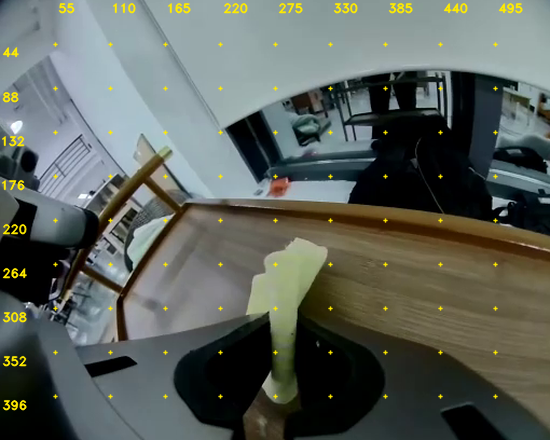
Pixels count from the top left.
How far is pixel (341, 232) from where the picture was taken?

The camera is 12.9 cm from pixel (341, 232).

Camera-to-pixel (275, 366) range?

Roughly 8.0 cm.

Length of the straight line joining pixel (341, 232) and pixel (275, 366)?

Approximately 11.0 cm.

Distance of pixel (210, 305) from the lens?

14.6 cm or so.

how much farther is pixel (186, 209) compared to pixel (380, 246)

Roughly 25.6 cm farther from the camera.

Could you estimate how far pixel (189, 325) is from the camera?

The camera is 14.2 cm from pixel (189, 325).

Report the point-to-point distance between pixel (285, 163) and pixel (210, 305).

87.6 cm

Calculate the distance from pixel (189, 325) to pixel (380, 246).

The distance is about 19.5 cm.

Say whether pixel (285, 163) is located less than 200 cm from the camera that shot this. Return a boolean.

true

